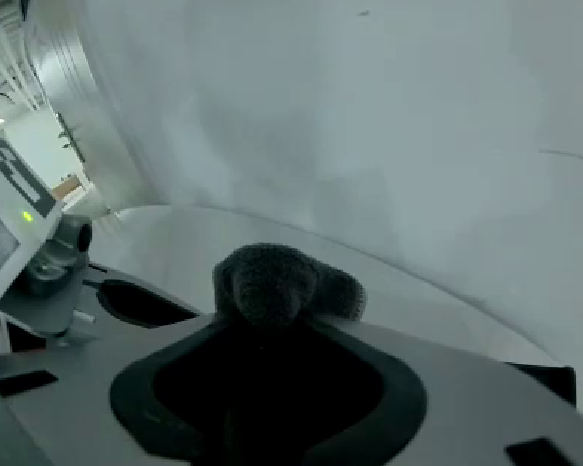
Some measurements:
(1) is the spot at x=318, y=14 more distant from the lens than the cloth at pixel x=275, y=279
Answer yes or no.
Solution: yes
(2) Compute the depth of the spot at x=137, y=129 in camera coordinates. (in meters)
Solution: about 0.443 meters
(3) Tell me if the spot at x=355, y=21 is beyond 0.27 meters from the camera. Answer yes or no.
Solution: no
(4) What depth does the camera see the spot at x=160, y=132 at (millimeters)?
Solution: about 390 millimeters
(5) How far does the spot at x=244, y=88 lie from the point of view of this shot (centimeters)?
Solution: about 22.5 centimeters
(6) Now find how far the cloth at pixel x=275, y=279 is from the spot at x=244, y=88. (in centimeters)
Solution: about 23.3 centimeters
